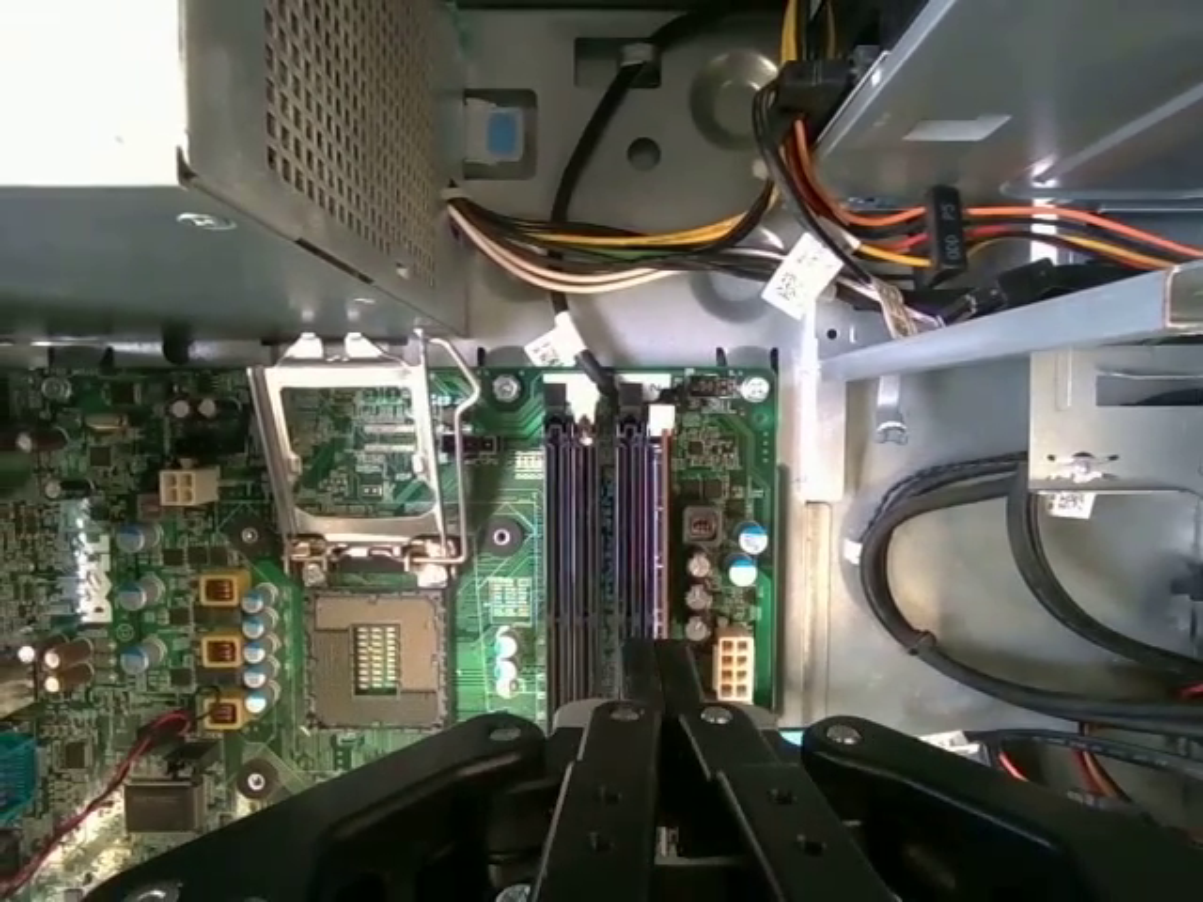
Operator: Quick one: is the open processor socket at (378, 649) under 0.9 inches wide?
Robot: no
Operator: I'd like the distance from the camera to the open processor socket at (378, 649). Measure in inches.
Robot: 8.7 inches
